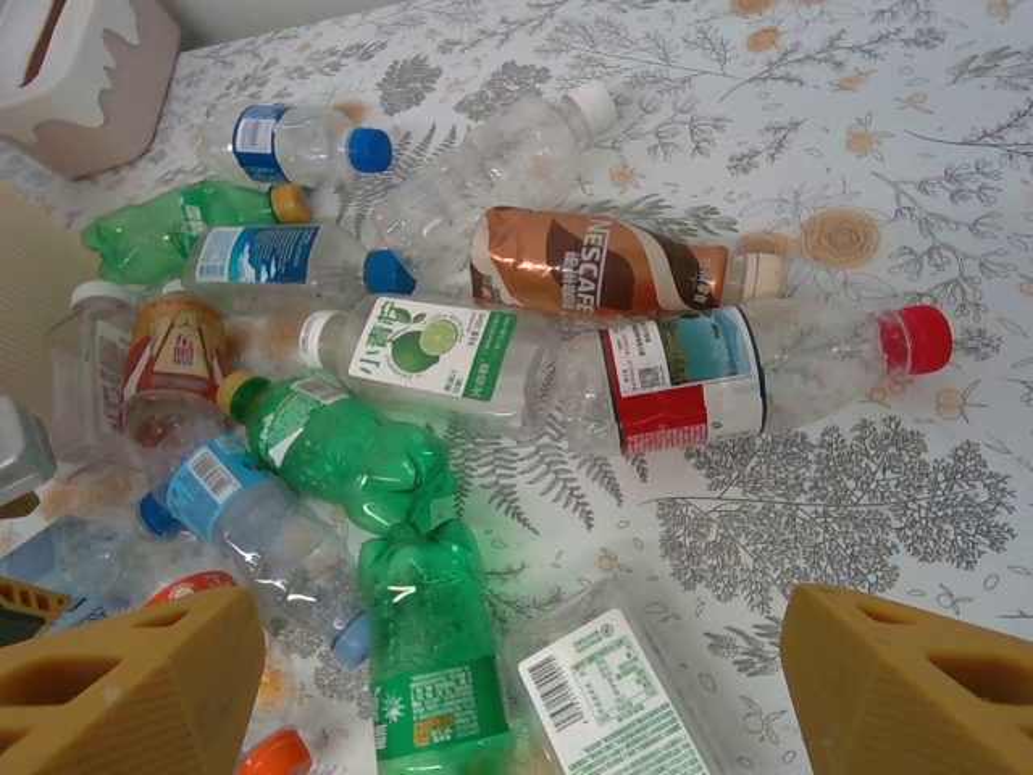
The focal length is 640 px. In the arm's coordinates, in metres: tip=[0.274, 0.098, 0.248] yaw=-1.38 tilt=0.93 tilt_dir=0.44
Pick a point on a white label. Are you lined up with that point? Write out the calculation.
White label: at (607, 714)
Where the gripper would land if lowered vertically: (682, 657)
Error right in the picture ≈ -0.029 m
Error up in the picture ≈ -0.022 m
Picture right, in the arm's axes = (cos(yaw), sin(yaw)) = (cos(-1.38), sin(-1.38)) = (0.190, -0.982)
Picture up, in the arm's axes = (-sin(yaw), cos(yaw)) = (0.982, 0.190)
Move = error right * picture right + error up * picture up = -0.029 * (0.190, -0.982) + (-0.022) * (0.982, 0.190) = (-0.027, 0.024) m
New position = tip + move = (0.274, 0.098) + (-0.027, 0.024) = (0.247, 0.122) m
Distance to move = sqrt((-0.027)^2 + 0.024^2) = 0.036 m
Lined up (within 0.02 m)? 0.036 >= 0.02, so no
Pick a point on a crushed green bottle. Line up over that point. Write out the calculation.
Crushed green bottle: at (346, 456)
Where the gripper would land if lowered vertically: (682, 657)
Error right in the picture ≈ -0.153 m
Error up in the picture ≈ 0.097 m
Picture right, in the arm's axes = (cos(yaw), sin(yaw)) = (cos(-1.38), sin(-1.38)) = (0.190, -0.982)
Picture up, in the arm's axes = (-sin(yaw), cos(yaw)) = (0.982, 0.190)
Move = error right * picture right + error up * picture up = -0.153 * (0.190, -0.982) + 0.097 * (0.982, 0.190) = (0.066, 0.169) m
New position = tip + move = (0.274, 0.098) + (0.066, 0.169) = (0.340, 0.267) m
Distance to move = sqrt(0.066^2 + 0.169^2) = 0.181 m
Already lined up (within 0.02 m)? 0.181 >= 0.02, so no
